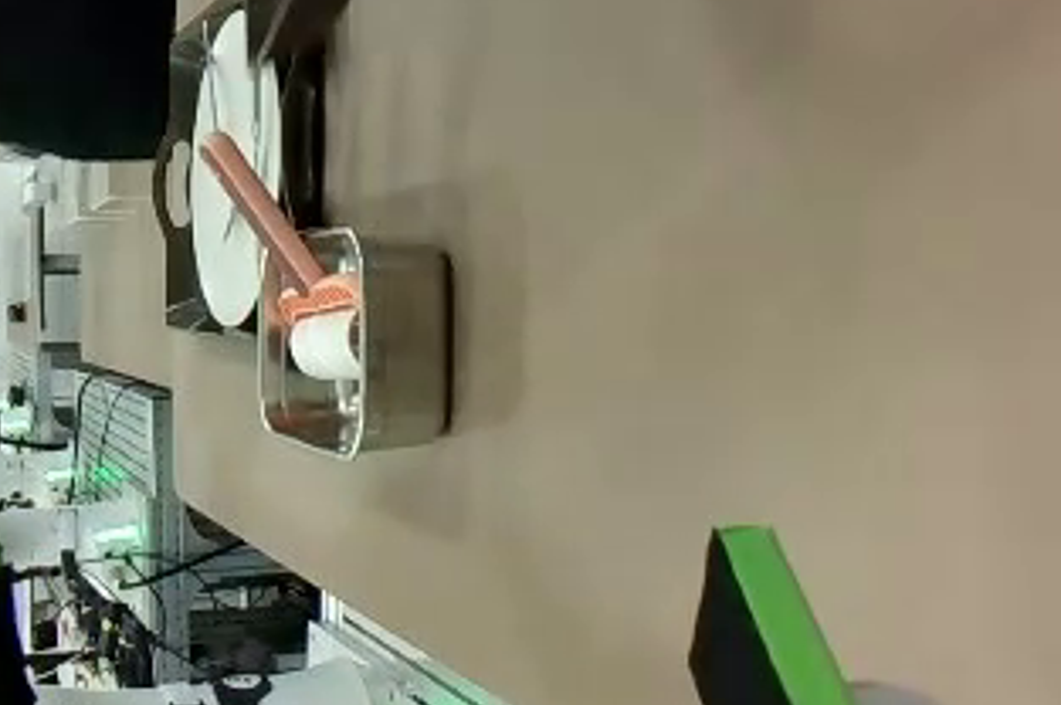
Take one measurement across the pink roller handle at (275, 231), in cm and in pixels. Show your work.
True span ≈ 10.8 cm
Edges: (208, 135), (313, 286)
Span in the image = sqrt((313 - 208)^2 + (286 - 135)^2) = 184 px
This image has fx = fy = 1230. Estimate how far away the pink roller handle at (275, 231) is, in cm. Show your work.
Depth = focal length * true span / span in the image = 1230 * 10.8 / 184 = 72.2 cm
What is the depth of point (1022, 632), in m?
0.313
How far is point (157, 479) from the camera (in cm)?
218.2
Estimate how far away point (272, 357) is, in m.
0.797
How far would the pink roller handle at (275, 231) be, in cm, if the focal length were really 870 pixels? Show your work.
Depth = focal length * true span / span in the image = 870 * 10.8 / 184 = 51.1 cm
